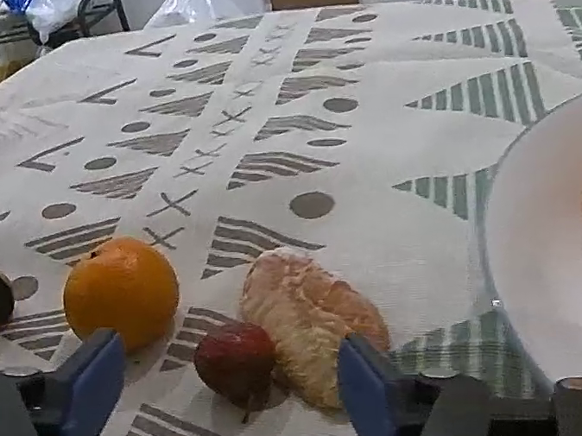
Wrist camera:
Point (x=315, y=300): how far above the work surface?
1.5 centimetres

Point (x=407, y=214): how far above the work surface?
0.0 centimetres

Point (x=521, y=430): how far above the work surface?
7.8 centimetres

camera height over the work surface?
16.0 centimetres

